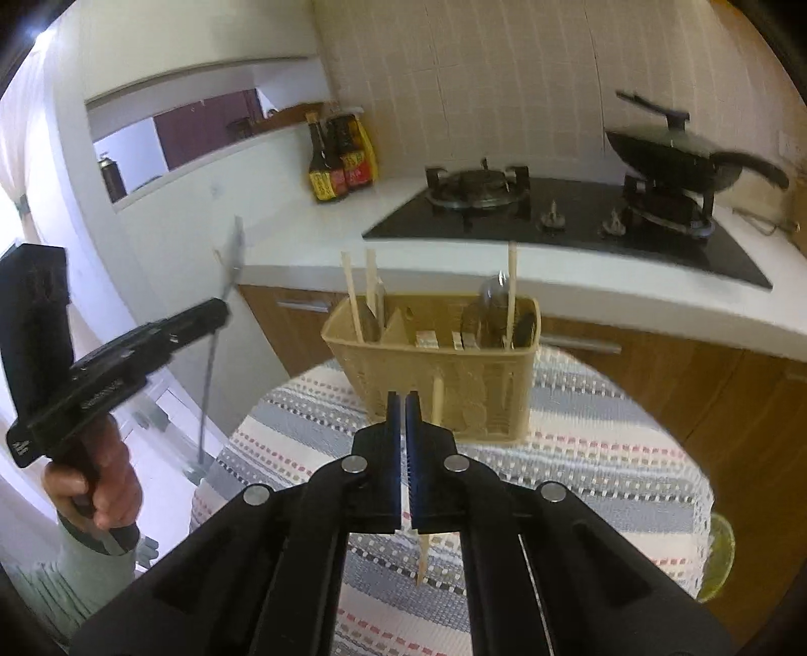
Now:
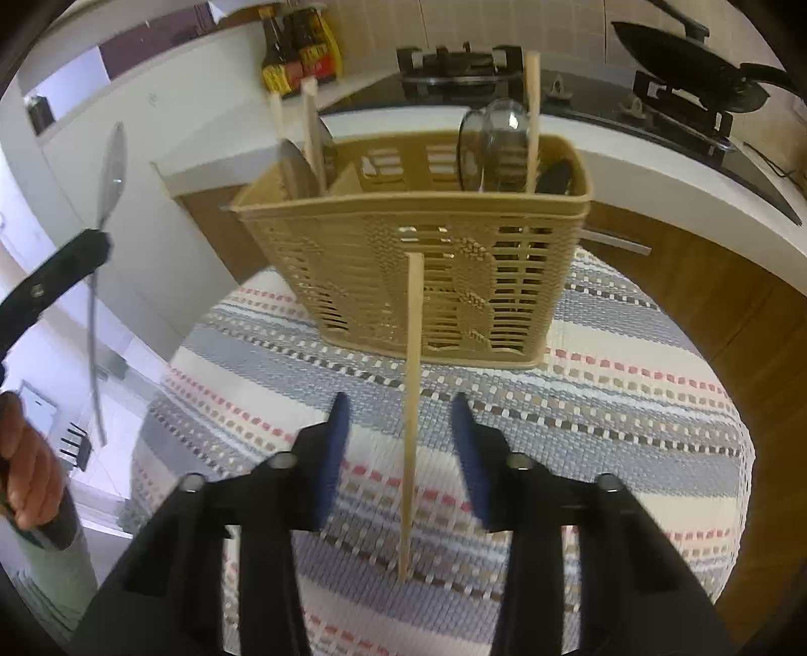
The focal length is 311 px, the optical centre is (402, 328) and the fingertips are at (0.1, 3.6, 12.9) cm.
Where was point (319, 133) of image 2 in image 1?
[380, 292]
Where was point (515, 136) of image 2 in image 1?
[502, 297]
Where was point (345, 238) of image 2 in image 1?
[395, 365]
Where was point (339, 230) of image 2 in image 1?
[392, 362]
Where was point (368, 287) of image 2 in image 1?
[407, 393]
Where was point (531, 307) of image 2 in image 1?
[510, 409]
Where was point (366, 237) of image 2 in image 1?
[409, 366]
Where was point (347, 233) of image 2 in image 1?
[397, 364]
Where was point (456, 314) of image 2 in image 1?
[463, 413]
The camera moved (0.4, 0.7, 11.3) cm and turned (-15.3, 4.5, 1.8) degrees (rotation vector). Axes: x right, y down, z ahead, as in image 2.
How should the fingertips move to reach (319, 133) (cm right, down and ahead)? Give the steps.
In image 1: (380, 292)
Lens distortion: too large to triangulate
Depth by eye ~ 16.4 cm
Right of the camera ~ -5.3 cm
Down from the camera ~ -12.4 cm
From the fingertips = (right, down, depth) - fingertips = (-5.3, -12.4, 16.4) - (0.1, 3.6, 12.9) = (-5.4, -16.0, 3.5) cm
Between the fingers? no
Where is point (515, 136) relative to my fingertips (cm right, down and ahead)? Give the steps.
In image 1: (502, 297)
Lens distortion: too large to triangulate
Depth by eye ~ 13.4 cm
Right of the camera ~ 6.0 cm
Down from the camera ~ -10.2 cm
From the fingertips = (right, down, depth) - fingertips = (6.0, -10.2, 13.4) - (0.1, 3.6, 12.9) = (5.9, -13.8, 0.5) cm
Between the fingers? no
